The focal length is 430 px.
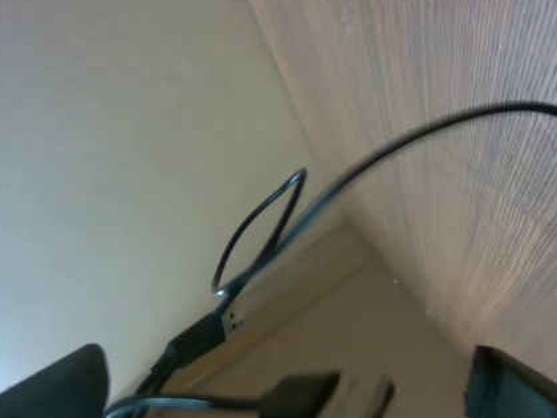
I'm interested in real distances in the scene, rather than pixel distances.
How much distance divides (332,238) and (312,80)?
1.857ft

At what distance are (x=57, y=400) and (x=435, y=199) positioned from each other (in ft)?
1.113

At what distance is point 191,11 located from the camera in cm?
44.7

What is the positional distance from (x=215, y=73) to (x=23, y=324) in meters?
0.486

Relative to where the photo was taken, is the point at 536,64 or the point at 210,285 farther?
the point at 210,285

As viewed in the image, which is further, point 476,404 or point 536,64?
point 536,64

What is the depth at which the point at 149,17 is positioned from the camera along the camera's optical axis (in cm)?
42.8

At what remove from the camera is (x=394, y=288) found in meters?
0.891

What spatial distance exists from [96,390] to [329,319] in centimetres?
86.4

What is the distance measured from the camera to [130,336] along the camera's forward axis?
864 millimetres

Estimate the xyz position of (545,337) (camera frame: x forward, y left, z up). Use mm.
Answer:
(345, -221, -107)

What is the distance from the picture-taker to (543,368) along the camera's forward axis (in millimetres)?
403

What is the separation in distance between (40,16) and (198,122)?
21.6 centimetres

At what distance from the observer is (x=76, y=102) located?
1.482 ft

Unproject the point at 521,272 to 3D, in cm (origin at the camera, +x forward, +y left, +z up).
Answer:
(30.2, -17.6, -4.6)

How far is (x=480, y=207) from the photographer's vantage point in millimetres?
293

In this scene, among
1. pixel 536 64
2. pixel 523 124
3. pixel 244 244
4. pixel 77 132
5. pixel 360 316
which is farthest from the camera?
pixel 360 316

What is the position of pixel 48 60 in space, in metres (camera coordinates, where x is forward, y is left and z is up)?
(0.406, 0.214, 0.139)

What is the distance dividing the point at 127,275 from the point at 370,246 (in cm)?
48.0

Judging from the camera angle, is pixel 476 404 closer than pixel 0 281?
Yes

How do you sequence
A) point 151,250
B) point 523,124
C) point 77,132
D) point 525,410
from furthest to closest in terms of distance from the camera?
point 151,250, point 77,132, point 523,124, point 525,410

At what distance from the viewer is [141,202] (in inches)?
23.90

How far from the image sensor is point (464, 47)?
0.635 feet
